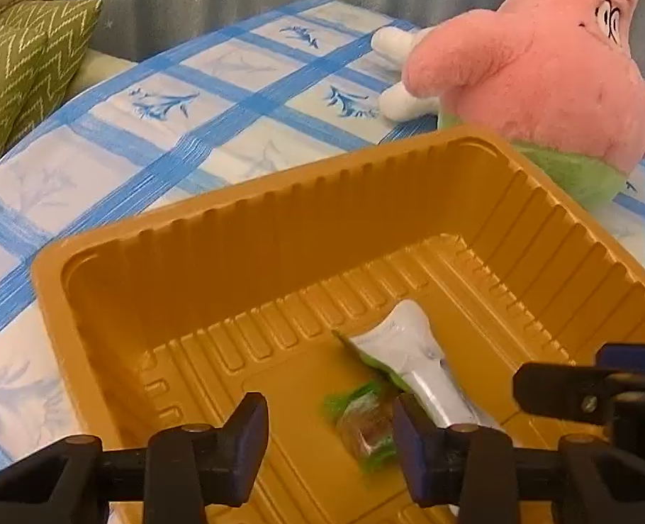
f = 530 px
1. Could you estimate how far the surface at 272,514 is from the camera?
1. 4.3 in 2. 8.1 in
2.
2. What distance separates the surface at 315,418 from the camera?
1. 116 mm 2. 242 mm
2.
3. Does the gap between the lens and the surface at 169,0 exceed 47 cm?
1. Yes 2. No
1.
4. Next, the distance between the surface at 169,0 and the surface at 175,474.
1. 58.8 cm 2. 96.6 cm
2.
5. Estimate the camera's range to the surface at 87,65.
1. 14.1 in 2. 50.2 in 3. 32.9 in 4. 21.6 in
3.
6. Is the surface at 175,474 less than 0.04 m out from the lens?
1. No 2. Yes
1.
